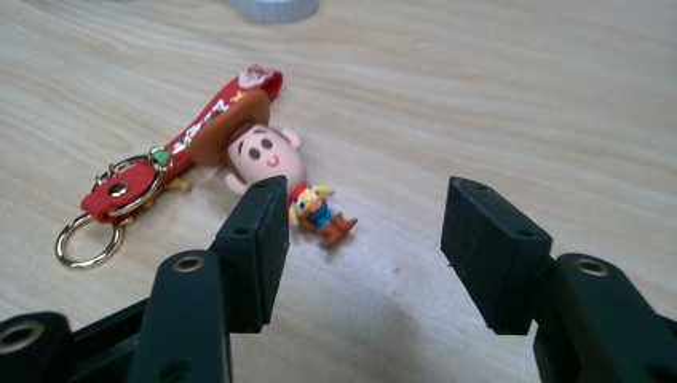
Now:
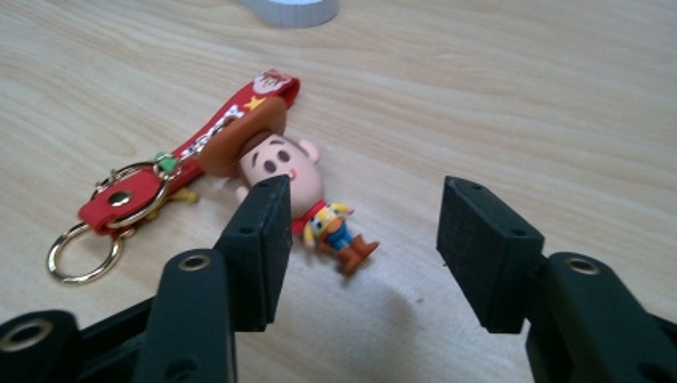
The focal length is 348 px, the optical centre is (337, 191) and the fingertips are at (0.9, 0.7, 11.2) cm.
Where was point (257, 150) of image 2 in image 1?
[242, 139]
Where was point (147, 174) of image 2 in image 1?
[142, 167]
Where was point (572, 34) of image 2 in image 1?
[545, 19]
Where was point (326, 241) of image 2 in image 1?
[309, 220]
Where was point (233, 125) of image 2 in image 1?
[220, 117]
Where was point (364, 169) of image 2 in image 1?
[345, 154]
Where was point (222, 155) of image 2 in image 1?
[211, 146]
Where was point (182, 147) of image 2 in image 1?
[174, 141]
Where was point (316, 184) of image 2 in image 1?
[299, 169]
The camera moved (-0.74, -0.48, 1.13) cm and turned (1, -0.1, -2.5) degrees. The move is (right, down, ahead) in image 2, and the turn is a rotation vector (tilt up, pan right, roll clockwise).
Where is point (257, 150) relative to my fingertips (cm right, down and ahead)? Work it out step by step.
Match in image 1: (242, 139)
Lens distortion: small
Corrected for the turn = (242, 139) rotated by (-1, 0.1, 2.5) degrees = (245, 141)
Parallax in x = 245 - 257 = -12 px
Pixels from centre = 245 - 337 = -92 px
Depth = (focal length × move right - pixels from centre × move ahead) / parallax = (348 × (-0.74) - (-92) × 1.13) / (-12) = (-257.52 - (-103.96)) / (-12) = -153.56 / (-12) = 12.8 cm
Right of the camera = (x - centre x) × depth / focal length = (257 - 337) × 12.8 / 348 = -2.9 cm
Down from the camera = (y - centre y) × depth / focal length = (150 - 191) × 12.8 / 348 = -1.5 cm
From the fingertips = (right, down, depth) - fingertips = (-2.9, -1.5, 12.8) - (0.9, 0.7, 11.2) = (-3.8, -2.2, 1.6) cm
Would closing now pinch that exact spot? no
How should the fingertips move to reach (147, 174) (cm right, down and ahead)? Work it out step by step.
Match in image 1: (142, 167)
Lens distortion: small
Corrected for the turn = (142, 167) rotated by (-1, 0.1, 2.5) degrees = (144, 165)
Parallax in y = 165 - 174 = -9 px, too small to triangulate
Depth by eye ≈ 13.3 cm
Right of the camera = (x - centre x) × depth / focal length = (147 - 337) × 13.3 / 348 = -7.3 cm
Down from the camera = (y - centre y) × depth / focal length = (174 - 191) × 13.3 / 348 = -0.6 cm
From the fingertips = (right, down, depth) - fingertips = (-7.3, -0.6, 13.3) - (0.9, 0.7, 11.2) = (-8.2, -1.3, 2.1) cm
Would closing now pinch that exact spot? no
